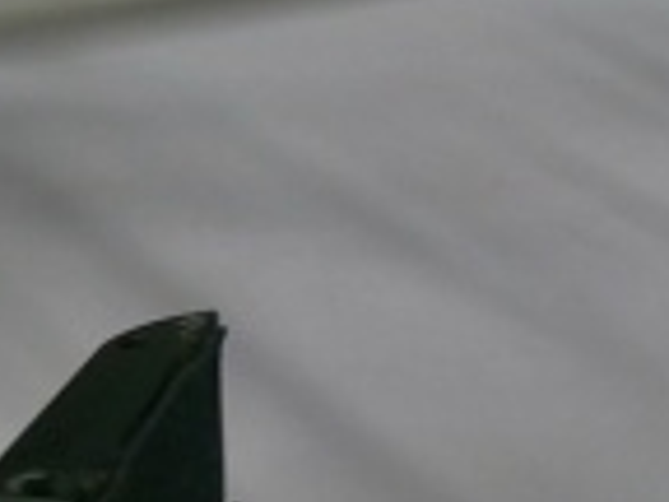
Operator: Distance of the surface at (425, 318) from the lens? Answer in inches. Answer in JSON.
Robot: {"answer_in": 10.2}
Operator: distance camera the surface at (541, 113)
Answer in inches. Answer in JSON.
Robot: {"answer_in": 11.7}
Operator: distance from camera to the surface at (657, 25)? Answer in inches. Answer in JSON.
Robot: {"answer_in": 12.3}
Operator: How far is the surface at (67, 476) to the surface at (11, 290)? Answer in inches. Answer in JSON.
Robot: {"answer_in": 8.8}
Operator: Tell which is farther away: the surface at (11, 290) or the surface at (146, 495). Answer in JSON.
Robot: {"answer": "surface at (11, 290)"}
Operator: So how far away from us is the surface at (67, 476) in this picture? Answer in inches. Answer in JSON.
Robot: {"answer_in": 2.8}
